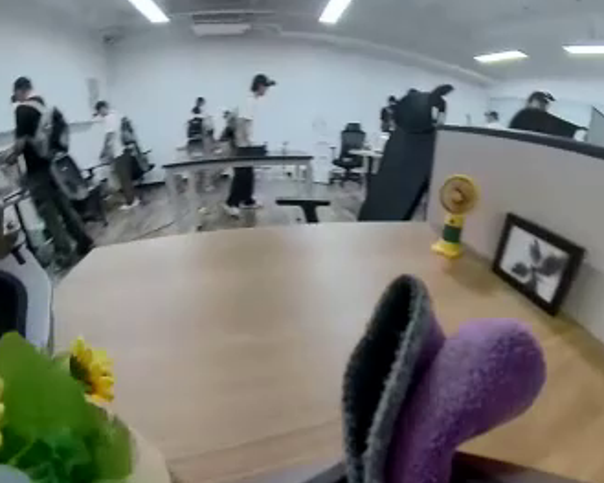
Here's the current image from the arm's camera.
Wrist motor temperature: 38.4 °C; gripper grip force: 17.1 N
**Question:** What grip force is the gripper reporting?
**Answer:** The gripper is reporting a grip force of 17.1 N.

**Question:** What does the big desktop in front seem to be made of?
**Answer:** Wood, or a wood-look laminate.

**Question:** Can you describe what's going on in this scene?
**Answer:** The view looks across a light wooden desk in a bright, white-walled office, with a yellow fan, a framed picture and some sunflowers nearby. A fuzzy purple and grey gripper reaches in from the bottom. In the background, several people are standing around tables and office chairs.

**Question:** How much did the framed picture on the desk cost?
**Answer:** I can't tell the price of the framed picture from a photo.

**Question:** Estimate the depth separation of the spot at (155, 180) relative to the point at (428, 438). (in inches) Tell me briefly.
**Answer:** 199.6 inches more distance.

